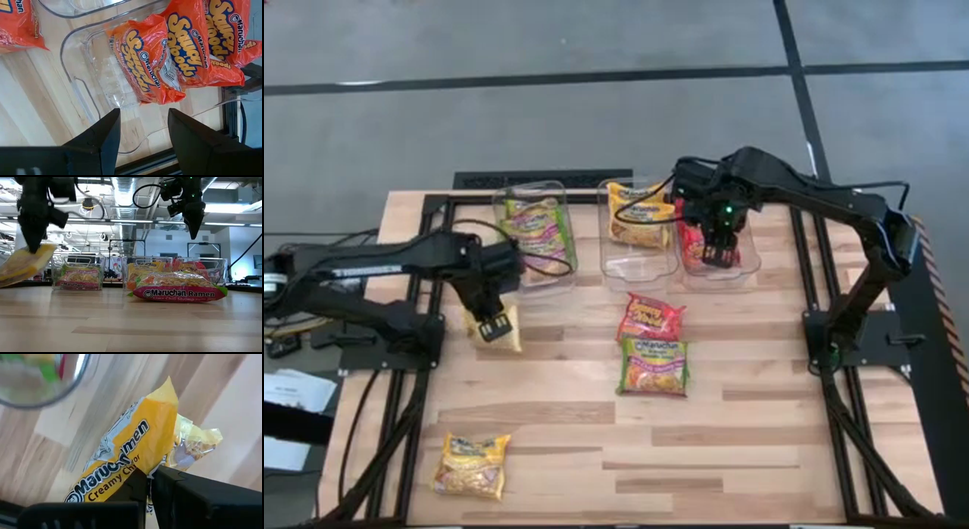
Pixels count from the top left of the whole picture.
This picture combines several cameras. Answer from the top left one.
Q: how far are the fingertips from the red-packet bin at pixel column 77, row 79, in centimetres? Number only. 19.5
